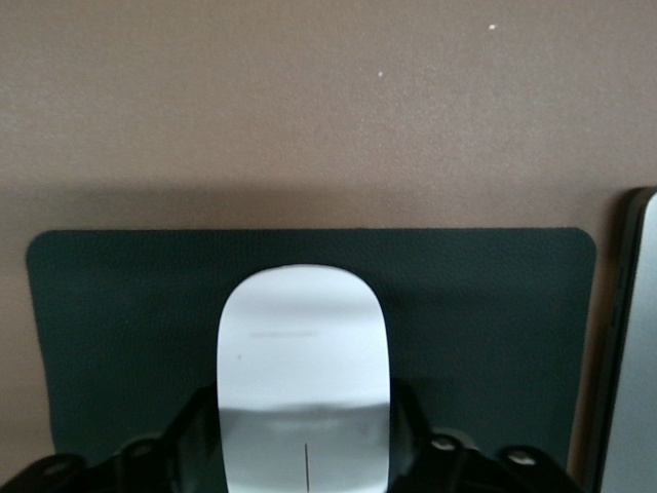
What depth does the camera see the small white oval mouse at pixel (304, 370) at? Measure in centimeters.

13.4

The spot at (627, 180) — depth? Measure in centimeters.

14.5

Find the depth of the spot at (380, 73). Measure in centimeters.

13.4

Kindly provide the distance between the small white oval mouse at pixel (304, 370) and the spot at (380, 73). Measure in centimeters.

10.3

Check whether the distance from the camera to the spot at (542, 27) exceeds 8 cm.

Yes

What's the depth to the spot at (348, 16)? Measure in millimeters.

130

